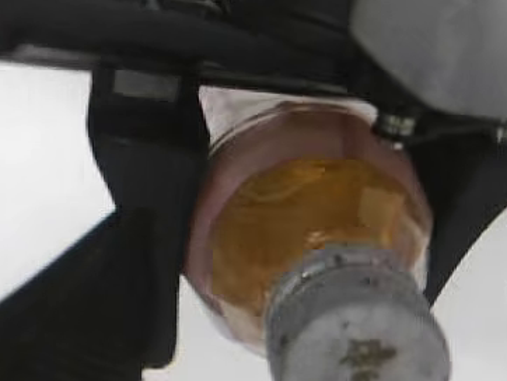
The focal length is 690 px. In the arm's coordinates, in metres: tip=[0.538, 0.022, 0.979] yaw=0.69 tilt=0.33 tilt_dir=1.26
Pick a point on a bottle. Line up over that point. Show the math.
Bottle: at (306, 208)
Where the gripper would land: (344, 256)
Offset right in the picture ~ 0.000 m
Offset up in the picture ~ 0.000 m
Picture right, in the arm's axes = (cos(yaw), sin(yaw)) = (cos(0.69), sin(0.69)) = (0.771, 0.637)
Picture up, in the arm's axes = (-sin(yaw), cos(yaw)) = (-0.637, 0.771)
Move = offset right * picture right + offset up * picture up = 0.000 * (0.771, 0.637) + 0.000 * (-0.637, 0.771) = (0.000, 0.000) m
New position = tip + move = (0.538, 0.022) + (0.000, 0.000) = (0.538, 0.022) m
Length of the move = sqrt(0.000**2 + 0.000**2) = 0.000 m
Lined up already (within 0.02 m)? 0.000 < 0.02, so yes
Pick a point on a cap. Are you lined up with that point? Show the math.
Cap: at (359, 362)
Where the gripper would land: (344, 256)
Offset right in the picture ~ -0.001 m
Offset up in the picture ~ -0.011 m
Picture right, in the arm's axes = (cos(yaw), sin(yaw)) = (cos(0.69), sin(0.69)) = (0.771, 0.637)
Picture up, in the arm's axes = (-sin(yaw), cos(yaw)) = (-0.637, 0.771)
Move = offset right * picture right + offset up * picture up = -0.001 * (0.771, 0.637) + (-0.011) * (-0.637, 0.771) = (0.006, -0.009) m
New position = tip + move = (0.538, 0.022) + (0.006, -0.009) = (0.544, 0.013) m
Length of the move = sqrt(0.006**2 + (-0.009)**2) = 0.011 m
Lined up (within 0.02 m)? 0.011 < 0.02, so yes
